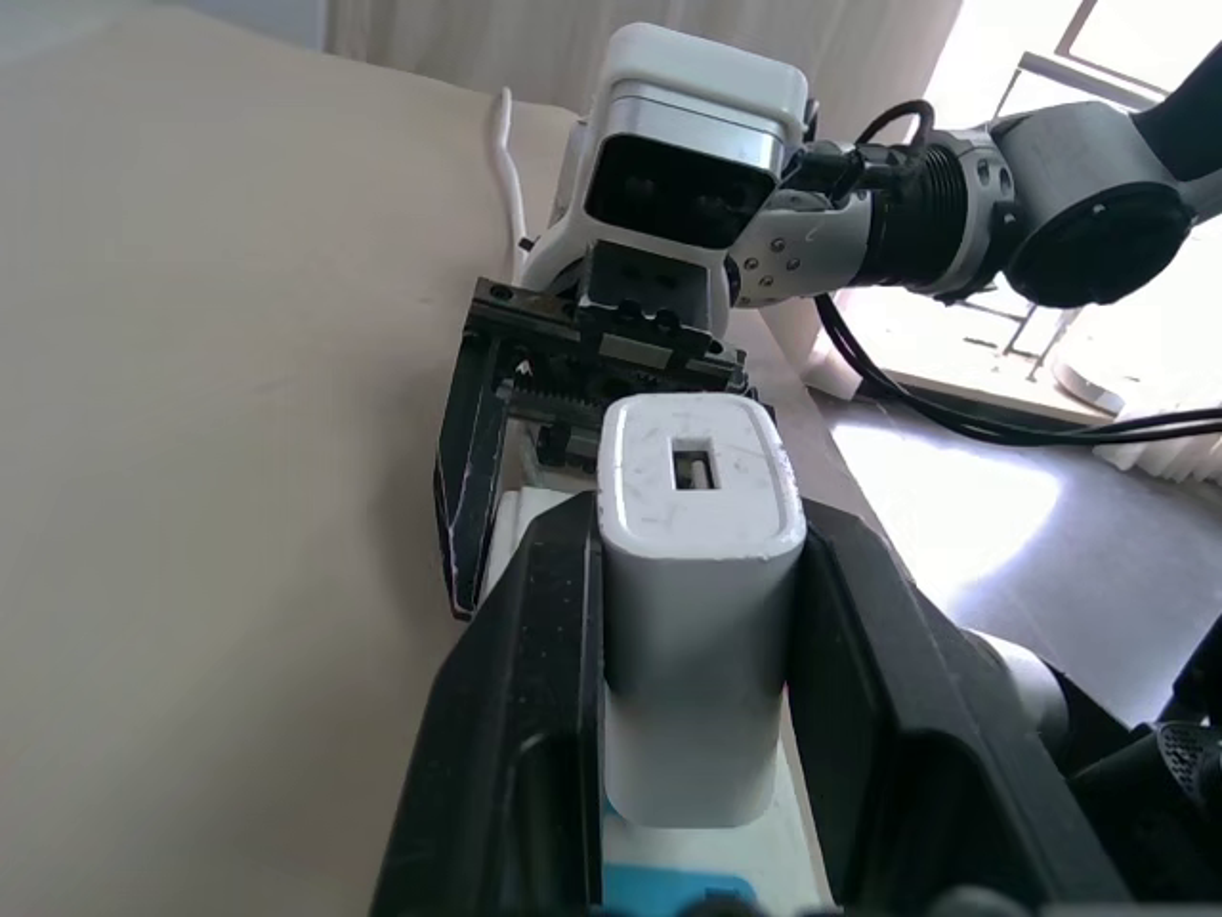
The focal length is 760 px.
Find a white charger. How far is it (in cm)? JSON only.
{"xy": [695, 575], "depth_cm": 7.8}
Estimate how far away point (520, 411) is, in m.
0.21
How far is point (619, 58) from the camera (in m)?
0.15
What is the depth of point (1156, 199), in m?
0.27
